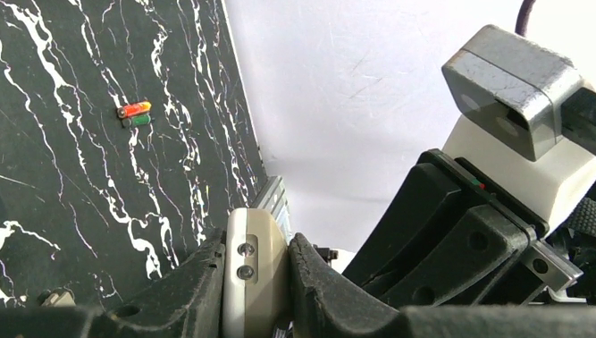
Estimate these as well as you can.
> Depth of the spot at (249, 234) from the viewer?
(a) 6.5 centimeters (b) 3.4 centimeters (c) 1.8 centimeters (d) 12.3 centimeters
d
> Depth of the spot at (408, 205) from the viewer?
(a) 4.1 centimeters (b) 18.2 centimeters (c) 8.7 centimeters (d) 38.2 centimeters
b
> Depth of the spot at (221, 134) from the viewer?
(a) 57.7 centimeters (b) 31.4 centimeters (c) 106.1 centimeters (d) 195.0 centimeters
a
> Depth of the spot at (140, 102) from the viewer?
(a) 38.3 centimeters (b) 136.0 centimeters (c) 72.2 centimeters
a
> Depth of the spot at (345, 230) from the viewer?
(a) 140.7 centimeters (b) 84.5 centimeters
b
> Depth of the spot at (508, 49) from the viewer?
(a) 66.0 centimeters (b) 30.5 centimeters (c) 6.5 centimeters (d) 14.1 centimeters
d
